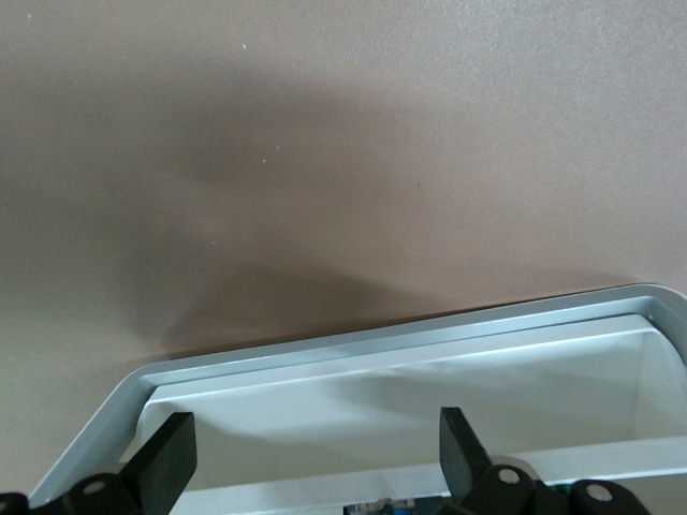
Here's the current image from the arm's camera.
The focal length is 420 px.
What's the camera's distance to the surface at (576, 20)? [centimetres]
15.1 cm
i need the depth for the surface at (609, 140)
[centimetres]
16.8 cm
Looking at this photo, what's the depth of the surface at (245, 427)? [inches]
8.2 in
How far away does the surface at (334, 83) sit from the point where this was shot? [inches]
6.6 in
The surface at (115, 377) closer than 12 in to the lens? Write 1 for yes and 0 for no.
1
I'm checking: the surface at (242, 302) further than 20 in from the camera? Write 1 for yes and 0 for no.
0
